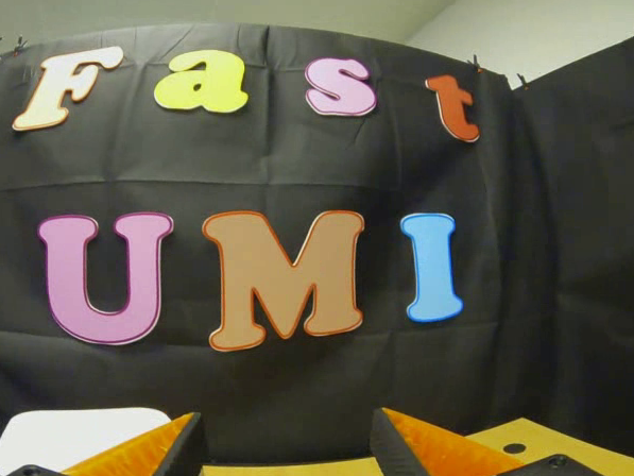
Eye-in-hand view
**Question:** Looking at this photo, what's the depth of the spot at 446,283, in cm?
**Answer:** 69.9 centimeters.

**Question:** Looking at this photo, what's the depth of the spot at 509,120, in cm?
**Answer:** 81.1 centimeters.

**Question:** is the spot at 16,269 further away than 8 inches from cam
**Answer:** Yes.

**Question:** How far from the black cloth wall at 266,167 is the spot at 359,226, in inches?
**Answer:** 9.4 inches.

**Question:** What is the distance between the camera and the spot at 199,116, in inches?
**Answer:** 26.6 inches.

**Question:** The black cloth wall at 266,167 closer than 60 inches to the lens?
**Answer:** Yes.

